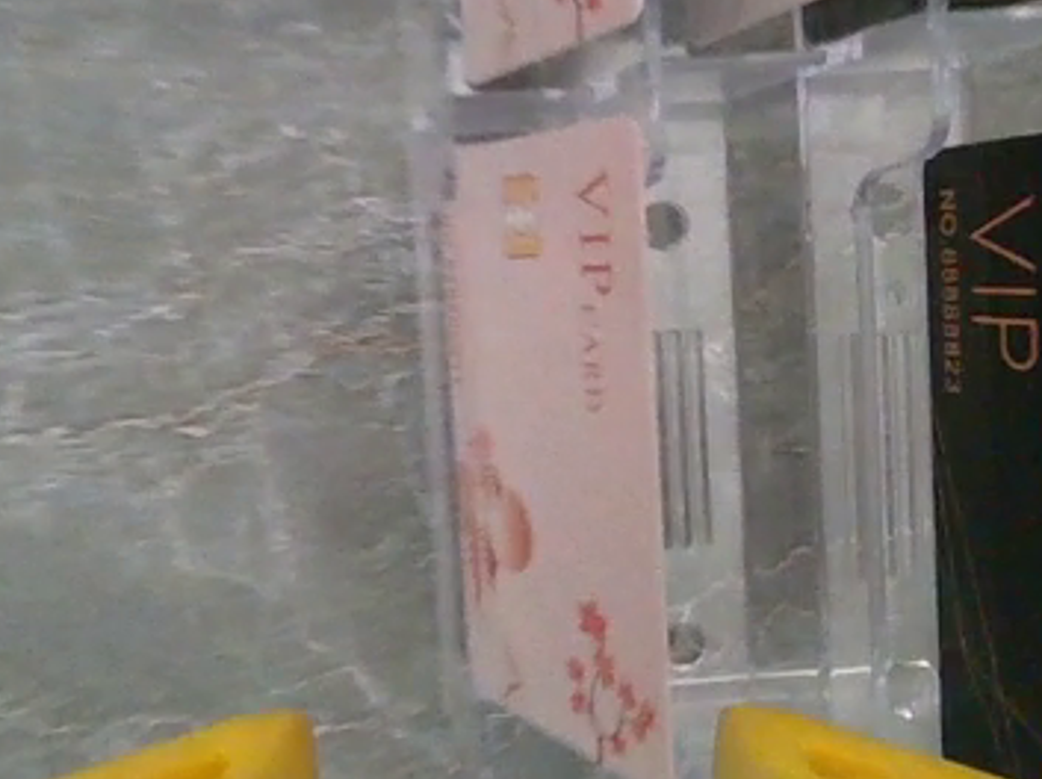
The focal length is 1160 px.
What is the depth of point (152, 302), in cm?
18.6
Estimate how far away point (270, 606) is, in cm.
19.0
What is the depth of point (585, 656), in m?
0.159
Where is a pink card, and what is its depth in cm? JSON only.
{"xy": [556, 485], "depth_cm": 16.1}
